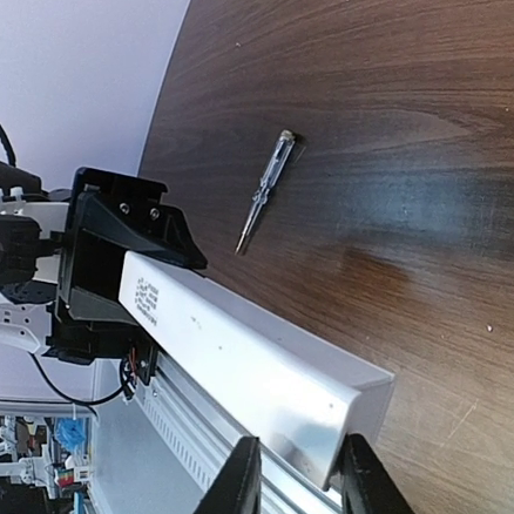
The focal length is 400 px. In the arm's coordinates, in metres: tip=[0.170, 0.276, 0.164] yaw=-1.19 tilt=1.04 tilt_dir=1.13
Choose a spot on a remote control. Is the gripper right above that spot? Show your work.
Remote control: at (242, 349)
Where the gripper would land: (300, 453)
Gap right in the image ≈ -0.021 m
Gap up in the image ≈ 0.028 m
Image right, in the arm's axes = (cos(yaw), sin(yaw)) = (cos(-1.19), sin(-1.19)) = (0.372, -0.928)
Image up, in the arm's axes = (-sin(yaw), cos(yaw)) = (0.928, 0.372)
Move = gap right · image right + gap up · image up = -0.021 · (0.372, -0.928) + 0.028 · (0.928, 0.372) = (0.018, 0.030) m
Goal = tip + move = (0.170, 0.276) + (0.018, 0.030) = (0.188, 0.306) m
Length of the move = √(0.018² + 0.030²) = 0.035 m
Lined up (within 0.02 m)? 0.035 ≥ 0.02, so no
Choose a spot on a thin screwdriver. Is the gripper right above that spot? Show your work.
Thin screwdriver: at (265, 190)
Where the gripper would land: (300, 453)
Gap right in the image ≈ -0.204 m
Gap up in the image ≈ 0.174 m
Image right, in the arm's axes = (cos(yaw), sin(yaw)) = (cos(-1.19), sin(-1.19)) = (0.372, -0.928)
Image up, in the arm's axes = (-sin(yaw), cos(yaw)) = (0.928, 0.372)
Move = gap right · image right + gap up · image up = -0.204 · (0.372, -0.928) + 0.174 · (0.928, 0.372) = (0.086, 0.254) m
Goal = tip + move = (0.170, 0.276) + (0.086, 0.254) = (0.256, 0.530) m
Length of the move = √(0.086² + 0.254²) = 0.268 m
Lined up (within 0.02 m)? 0.268 ≥ 0.02, so no
